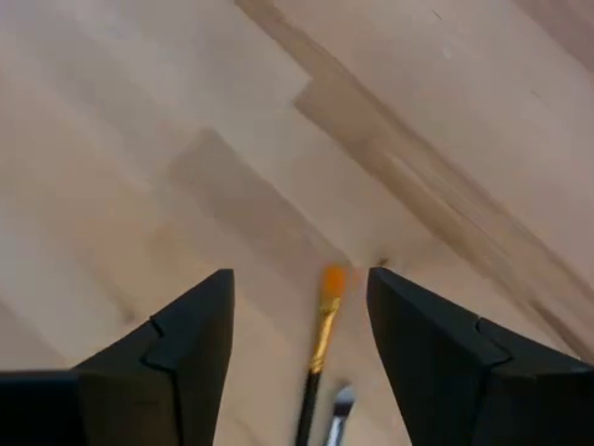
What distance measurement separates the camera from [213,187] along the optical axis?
17.7cm

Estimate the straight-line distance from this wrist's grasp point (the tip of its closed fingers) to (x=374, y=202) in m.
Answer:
0.07

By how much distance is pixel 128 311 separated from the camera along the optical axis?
19.2 cm

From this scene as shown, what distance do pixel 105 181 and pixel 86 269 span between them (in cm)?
4.5

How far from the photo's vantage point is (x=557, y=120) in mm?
158

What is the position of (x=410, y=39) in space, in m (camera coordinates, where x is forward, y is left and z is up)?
(0.159, -0.044, 0.072)

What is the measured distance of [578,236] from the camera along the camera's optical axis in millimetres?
163

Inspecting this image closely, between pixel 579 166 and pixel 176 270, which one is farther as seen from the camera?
pixel 176 270

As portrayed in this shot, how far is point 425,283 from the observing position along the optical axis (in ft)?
0.57

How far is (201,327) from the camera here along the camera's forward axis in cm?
7.1

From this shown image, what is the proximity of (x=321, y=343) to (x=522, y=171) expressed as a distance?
10.8cm

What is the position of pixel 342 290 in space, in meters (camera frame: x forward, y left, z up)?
(0.176, -0.019, -0.029)

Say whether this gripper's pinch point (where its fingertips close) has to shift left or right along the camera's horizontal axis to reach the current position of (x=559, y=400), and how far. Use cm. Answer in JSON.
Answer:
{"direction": "right", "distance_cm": 2.7}

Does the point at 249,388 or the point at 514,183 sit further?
the point at 249,388

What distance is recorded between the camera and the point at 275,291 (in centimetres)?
18.1

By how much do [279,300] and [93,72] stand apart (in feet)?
0.44

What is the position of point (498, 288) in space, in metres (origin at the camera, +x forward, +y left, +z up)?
(0.169, -0.082, -0.027)

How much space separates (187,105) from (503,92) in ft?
0.42

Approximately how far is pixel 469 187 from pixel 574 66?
5.7cm

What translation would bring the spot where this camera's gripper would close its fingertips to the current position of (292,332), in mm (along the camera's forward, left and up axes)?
(73, 6, -32)

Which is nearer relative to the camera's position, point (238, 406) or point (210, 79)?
point (210, 79)

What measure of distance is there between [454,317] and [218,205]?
0.401 feet

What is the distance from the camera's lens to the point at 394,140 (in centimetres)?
16.6

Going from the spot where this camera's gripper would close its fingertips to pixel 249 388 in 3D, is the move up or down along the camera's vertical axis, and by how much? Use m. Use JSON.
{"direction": "down", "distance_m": 0.061}

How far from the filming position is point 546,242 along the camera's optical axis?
16.5cm
